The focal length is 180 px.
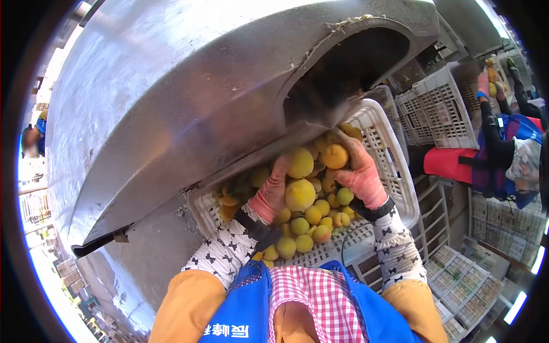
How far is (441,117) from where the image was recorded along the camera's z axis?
20.33 inches

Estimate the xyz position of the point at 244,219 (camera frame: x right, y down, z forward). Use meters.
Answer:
(-0.080, 0.085, 0.320)

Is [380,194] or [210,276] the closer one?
[210,276]

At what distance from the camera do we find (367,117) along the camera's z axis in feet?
1.385

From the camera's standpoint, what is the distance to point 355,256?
1.259 feet

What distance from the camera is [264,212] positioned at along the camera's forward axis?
32.8cm

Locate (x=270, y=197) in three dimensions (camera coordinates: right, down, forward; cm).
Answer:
(-3.0, 4.4, 32.4)

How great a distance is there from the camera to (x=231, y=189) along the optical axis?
42.6 centimetres

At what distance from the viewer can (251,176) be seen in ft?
1.581

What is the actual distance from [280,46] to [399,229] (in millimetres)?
360

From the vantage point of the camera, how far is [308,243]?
0.506 metres

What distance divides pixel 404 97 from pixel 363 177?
0.874 metres

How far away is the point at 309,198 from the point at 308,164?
0.064m

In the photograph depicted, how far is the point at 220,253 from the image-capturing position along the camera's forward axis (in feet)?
0.935

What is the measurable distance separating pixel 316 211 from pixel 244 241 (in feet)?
0.979

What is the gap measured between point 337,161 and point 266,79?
24.7cm

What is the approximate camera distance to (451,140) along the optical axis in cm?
50.9

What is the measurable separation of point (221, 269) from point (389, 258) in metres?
0.336

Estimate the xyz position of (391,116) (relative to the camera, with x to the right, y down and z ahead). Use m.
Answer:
(0.686, -0.380, 0.966)
